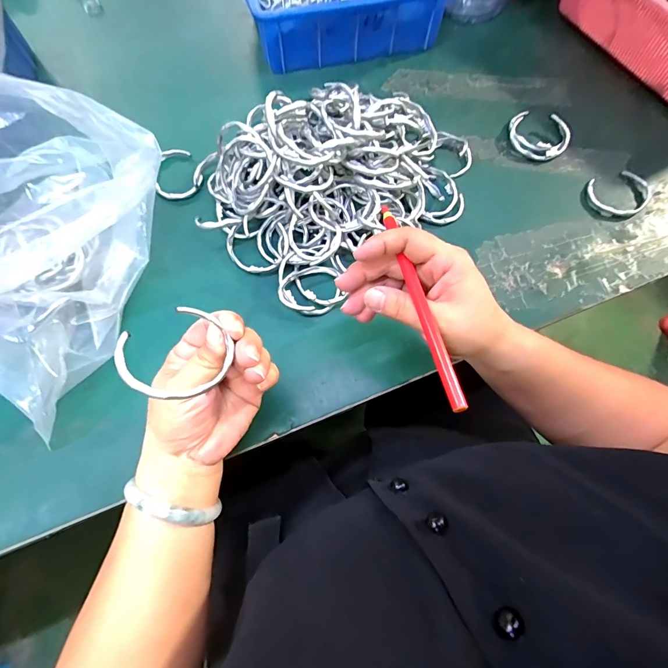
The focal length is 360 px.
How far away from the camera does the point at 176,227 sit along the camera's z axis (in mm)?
377

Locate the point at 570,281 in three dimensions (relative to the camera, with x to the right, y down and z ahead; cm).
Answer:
(24.0, -5.3, 36.4)

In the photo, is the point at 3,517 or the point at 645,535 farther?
the point at 3,517

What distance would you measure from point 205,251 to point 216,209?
4.7 centimetres

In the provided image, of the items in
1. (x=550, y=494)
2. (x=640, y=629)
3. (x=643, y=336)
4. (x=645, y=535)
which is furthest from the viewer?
(x=643, y=336)

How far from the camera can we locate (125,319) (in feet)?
1.12

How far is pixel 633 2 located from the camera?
0.40 m

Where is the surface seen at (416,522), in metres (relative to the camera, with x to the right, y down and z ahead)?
(0.044, 0.101, 0.193)

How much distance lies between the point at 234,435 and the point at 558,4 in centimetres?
64.9

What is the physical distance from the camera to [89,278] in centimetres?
33.9

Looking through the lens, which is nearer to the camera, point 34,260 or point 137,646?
point 137,646

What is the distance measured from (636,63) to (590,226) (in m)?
0.23

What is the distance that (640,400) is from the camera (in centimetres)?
27.4

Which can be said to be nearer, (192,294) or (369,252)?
(369,252)

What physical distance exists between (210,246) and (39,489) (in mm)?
262

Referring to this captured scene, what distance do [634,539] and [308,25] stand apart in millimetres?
538

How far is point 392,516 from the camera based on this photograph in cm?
20.3

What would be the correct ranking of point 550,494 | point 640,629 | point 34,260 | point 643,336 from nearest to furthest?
1. point 640,629
2. point 550,494
3. point 34,260
4. point 643,336

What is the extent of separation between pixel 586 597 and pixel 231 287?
0.34 meters

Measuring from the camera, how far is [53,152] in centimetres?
29.3

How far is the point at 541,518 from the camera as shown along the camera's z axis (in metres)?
0.18

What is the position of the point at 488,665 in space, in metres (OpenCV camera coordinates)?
(0.060, 0.130, 0.140)

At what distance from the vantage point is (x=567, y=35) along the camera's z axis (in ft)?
1.50
